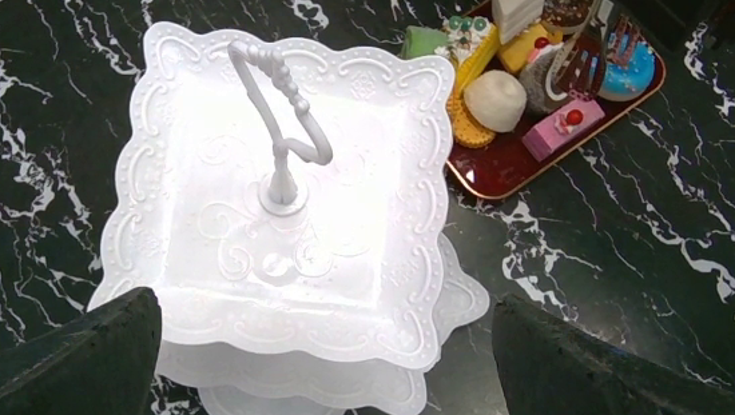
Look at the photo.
Seen from the camera, pixel column 464, row 148 lies at a depth of 548 mm.
A string stretched from pixel column 732, row 268 to pixel column 492, row 126 would measure 260 mm.
From where the picture was taken, pixel column 497, row 204 is about 542 mm away.
In this image, the depth of pixel column 270, row 358 is roughly 352 mm.
The distance from the camera to pixel column 732, row 268 is 547 mm.
